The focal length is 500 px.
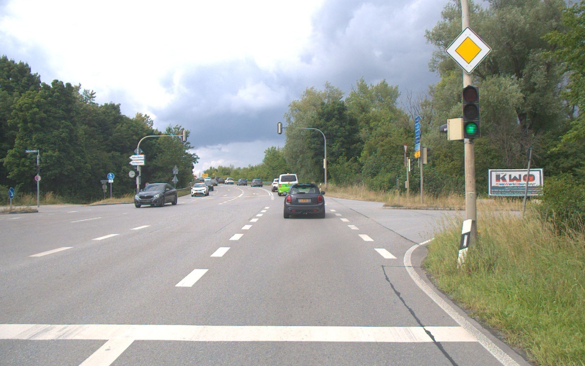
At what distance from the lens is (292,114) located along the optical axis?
7270cm

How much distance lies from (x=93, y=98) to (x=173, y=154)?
13.4m

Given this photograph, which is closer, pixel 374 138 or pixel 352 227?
pixel 352 227

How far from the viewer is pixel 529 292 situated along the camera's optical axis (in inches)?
242

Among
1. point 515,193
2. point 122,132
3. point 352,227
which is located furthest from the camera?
point 122,132

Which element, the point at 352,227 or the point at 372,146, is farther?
the point at 372,146

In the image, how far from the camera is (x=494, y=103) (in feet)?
130

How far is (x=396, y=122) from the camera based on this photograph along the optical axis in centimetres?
6969

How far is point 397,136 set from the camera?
2246 inches

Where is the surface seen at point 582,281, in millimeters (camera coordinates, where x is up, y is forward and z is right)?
(-1239, 6612, 3832)

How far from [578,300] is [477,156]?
3252 cm

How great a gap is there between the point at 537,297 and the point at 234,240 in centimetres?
867

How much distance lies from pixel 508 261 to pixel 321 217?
42.4ft

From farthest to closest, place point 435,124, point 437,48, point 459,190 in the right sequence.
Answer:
point 435,124
point 459,190
point 437,48

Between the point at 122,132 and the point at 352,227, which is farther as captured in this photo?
the point at 122,132

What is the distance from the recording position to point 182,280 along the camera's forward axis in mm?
7845

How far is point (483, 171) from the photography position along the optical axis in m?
37.4

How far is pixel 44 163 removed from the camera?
45.3 meters

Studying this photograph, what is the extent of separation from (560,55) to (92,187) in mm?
59939

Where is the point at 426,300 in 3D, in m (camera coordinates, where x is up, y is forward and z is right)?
(-1.48, 6.62, 1.77)

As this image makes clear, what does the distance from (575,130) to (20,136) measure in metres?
46.6

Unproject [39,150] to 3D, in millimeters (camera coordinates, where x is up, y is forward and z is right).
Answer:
(2797, 45539, -22786)

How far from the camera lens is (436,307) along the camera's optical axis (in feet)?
20.8
